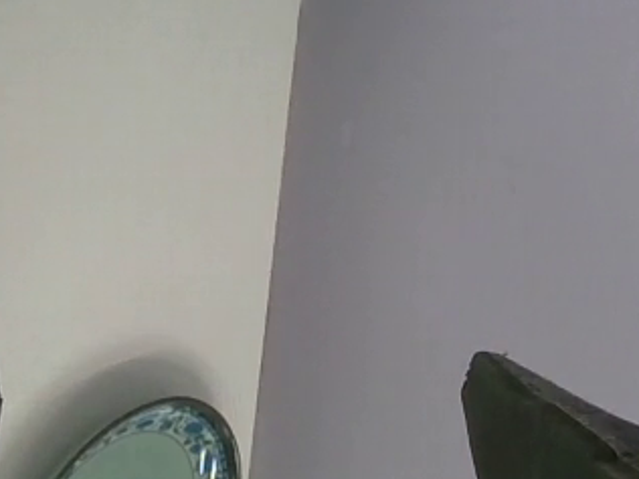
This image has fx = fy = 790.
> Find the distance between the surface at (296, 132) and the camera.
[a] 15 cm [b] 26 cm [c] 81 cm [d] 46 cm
d
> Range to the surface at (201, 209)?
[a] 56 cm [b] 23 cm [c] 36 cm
c
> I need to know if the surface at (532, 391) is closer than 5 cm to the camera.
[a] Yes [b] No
b
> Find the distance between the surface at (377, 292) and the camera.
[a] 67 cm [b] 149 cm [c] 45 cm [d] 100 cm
c
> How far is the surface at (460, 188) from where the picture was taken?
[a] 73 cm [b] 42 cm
b
